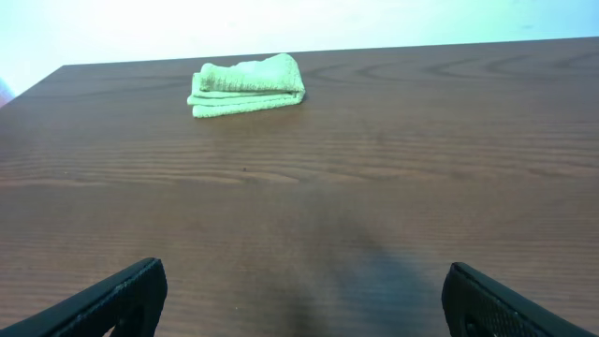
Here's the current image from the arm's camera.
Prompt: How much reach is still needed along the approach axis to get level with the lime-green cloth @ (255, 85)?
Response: 35.6 centimetres.

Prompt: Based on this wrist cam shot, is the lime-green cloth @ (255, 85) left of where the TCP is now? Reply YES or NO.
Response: YES.

